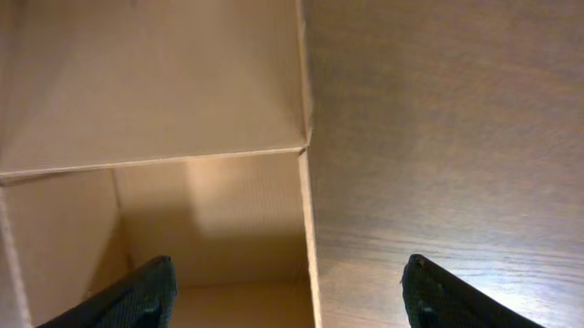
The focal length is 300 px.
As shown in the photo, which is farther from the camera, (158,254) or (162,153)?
(158,254)

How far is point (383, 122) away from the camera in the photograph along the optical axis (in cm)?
25.7

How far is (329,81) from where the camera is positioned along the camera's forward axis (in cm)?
25.5

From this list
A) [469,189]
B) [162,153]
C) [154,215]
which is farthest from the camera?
[154,215]

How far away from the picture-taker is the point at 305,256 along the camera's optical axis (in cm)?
28.0

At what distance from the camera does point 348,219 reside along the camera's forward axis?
0.894 ft

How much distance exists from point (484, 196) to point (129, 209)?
32.9cm

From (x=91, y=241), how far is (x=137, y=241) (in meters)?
0.050

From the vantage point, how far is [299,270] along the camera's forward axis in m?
0.283

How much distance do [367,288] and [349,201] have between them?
0.087 metres

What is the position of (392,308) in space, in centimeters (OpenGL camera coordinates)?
(9.6, -13.8, -28.3)

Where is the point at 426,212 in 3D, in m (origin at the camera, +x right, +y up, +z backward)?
(0.120, -0.043, -0.267)

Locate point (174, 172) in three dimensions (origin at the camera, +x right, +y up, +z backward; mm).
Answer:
(-111, -7, -276)

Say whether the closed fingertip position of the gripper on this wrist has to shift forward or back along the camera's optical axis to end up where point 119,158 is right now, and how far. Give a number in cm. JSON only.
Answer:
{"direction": "forward", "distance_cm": 5.9}

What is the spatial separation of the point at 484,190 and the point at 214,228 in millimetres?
248

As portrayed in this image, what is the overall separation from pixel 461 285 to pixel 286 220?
0.212 m

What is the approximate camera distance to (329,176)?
0.267 meters

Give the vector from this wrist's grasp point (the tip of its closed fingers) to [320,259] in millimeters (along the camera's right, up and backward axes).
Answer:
(27, -56, -185)

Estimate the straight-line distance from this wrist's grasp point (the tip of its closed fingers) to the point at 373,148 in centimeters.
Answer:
18.7

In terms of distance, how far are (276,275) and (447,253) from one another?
0.527 feet

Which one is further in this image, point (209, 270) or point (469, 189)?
point (209, 270)

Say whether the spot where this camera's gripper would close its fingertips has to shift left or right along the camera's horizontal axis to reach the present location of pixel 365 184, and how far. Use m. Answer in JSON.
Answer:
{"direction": "right", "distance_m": 0.066}

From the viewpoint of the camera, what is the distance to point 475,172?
0.259 meters

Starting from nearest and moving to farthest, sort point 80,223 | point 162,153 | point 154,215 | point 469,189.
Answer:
point 162,153, point 80,223, point 469,189, point 154,215

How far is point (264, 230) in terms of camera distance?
0.279 m

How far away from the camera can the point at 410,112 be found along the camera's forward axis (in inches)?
10.01

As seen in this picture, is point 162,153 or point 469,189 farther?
point 469,189
